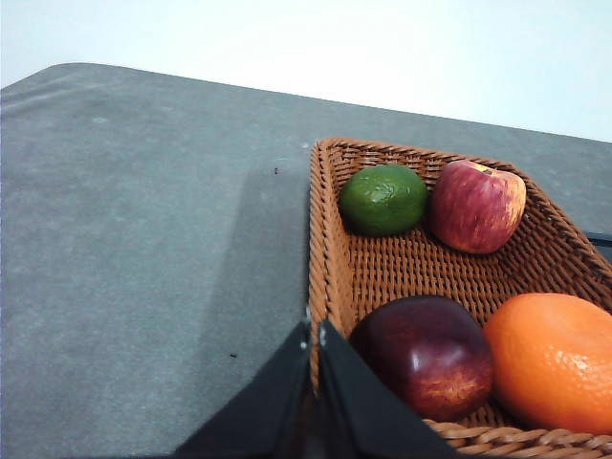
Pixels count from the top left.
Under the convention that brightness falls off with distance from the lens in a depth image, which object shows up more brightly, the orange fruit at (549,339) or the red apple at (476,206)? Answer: The orange fruit
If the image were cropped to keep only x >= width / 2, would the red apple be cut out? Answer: No
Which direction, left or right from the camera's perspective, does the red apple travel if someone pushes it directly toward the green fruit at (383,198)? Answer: Left
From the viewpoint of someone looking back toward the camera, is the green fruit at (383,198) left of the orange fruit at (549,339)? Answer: No
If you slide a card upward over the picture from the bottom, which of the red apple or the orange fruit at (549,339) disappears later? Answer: The red apple
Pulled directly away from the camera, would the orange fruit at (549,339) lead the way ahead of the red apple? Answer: No
